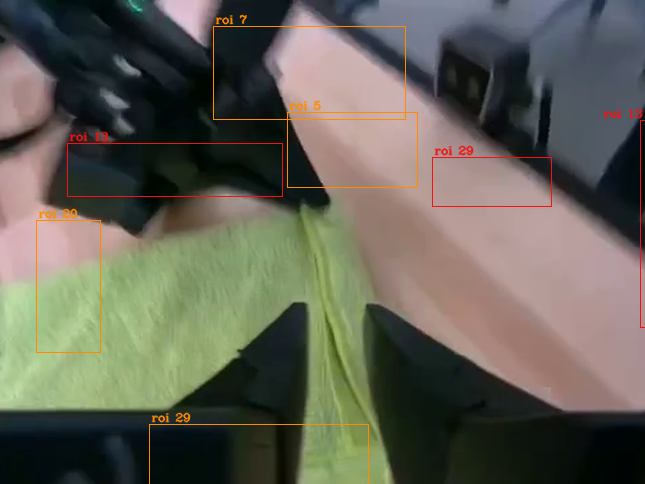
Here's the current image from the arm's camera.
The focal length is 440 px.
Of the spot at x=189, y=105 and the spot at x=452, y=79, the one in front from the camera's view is the spot at x=189, y=105.
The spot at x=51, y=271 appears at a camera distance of 277 millimeters.
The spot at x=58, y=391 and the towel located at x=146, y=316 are 61 millimeters apart.
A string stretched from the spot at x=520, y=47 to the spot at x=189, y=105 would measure 181 millimeters.
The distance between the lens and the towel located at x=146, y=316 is 251 millimeters.
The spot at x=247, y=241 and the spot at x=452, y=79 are 162 millimeters apart.
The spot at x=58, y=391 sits 232 millimeters from the camera.
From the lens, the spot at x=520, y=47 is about 245 millimeters away.
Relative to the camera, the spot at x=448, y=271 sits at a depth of 238 millimeters.
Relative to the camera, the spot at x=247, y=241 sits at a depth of 269 millimeters.
